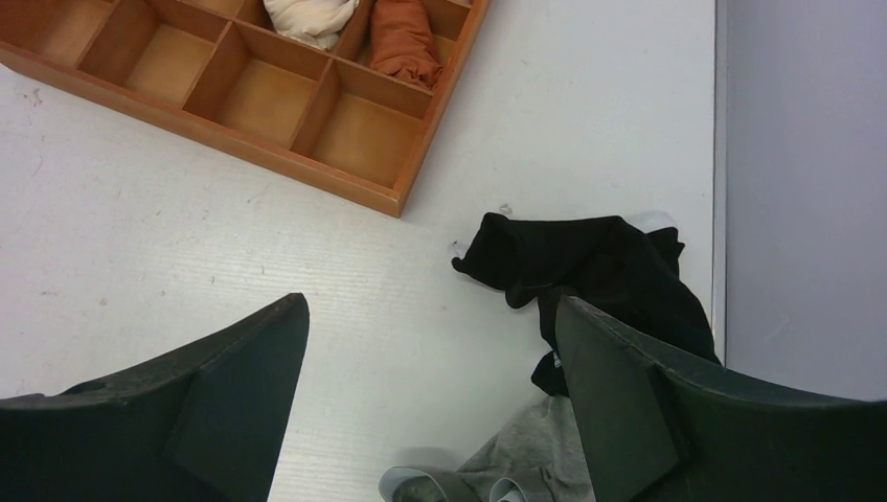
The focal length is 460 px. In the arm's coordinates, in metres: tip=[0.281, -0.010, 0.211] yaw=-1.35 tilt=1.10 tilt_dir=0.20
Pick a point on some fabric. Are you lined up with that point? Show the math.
Fabric: pixel (402, 37)
Going straight down, the gripper lands at: (419, 334)
Error right in the picture ≈ -0.018 m
Error up in the picture ≈ 0.233 m
Picture right, in the arm's axes = (cos(yaw), sin(yaw)) = (cos(-1.35), sin(-1.35)) = (0.219, -0.976)
Picture up, in the arm's axes = (-sin(yaw), cos(yaw)) = (0.976, 0.219)
Move = error right × picture right + error up × picture up = -0.018 × (0.219, -0.976) + 0.233 × (0.976, 0.219) = (0.223, 0.069) m
New position = tip + move = (0.281, -0.010) + (0.223, 0.069) = (0.504, 0.059) m
Distance to move = √(0.223² + 0.069²) = 0.233 m
Lined up (within 0.02 m)? 0.233 ≥ 0.02, so no
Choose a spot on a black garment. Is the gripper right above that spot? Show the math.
Black garment: pixel (589, 258)
Going straight down, the gripper lands at: (419, 334)
Error right in the picture ≈ 0.126 m
Error up in the picture ≈ 0.055 m
Picture right, in the arm's axes = (cos(yaw), sin(yaw)) = (cos(-1.35), sin(-1.35)) = (0.219, -0.976)
Picture up, in the arm's axes = (-sin(yaw), cos(yaw)) = (0.976, 0.219)
Move = error right × picture right + error up × picture up = 0.126 × (0.219, -0.976) + 0.055 × (0.976, 0.219) = (0.081, -0.111) m
New position = tip + move = (0.281, -0.010) + (0.081, -0.111) = (0.362, -0.121) m
Distance to move = √(0.081² + (-0.111)²) = 0.137 m
Lined up (within 0.02 m)? 0.137 ≥ 0.02, so no
